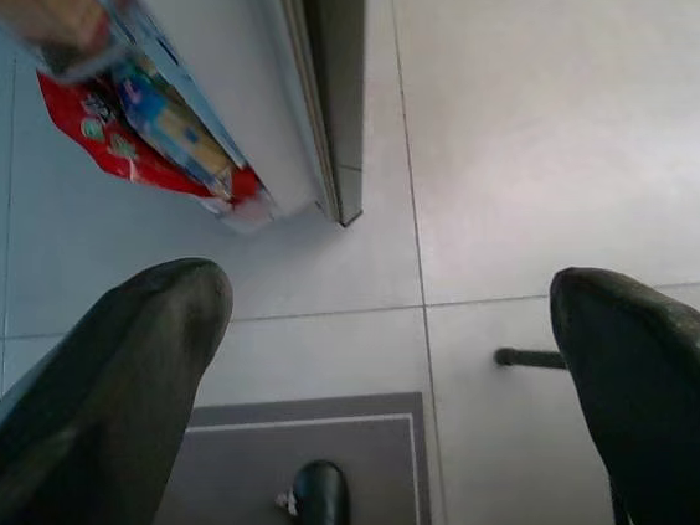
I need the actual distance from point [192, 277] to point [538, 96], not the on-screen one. Approximately 737 millimetres
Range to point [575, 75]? Approximately 720 millimetres
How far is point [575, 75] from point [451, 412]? Approximately 514 millimetres
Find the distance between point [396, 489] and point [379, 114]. Approximately 516 millimetres
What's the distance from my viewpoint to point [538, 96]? Approximately 716 millimetres
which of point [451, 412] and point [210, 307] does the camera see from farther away Point [451, 412]
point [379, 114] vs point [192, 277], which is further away Point [379, 114]
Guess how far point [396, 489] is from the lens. Approximately 672 millimetres
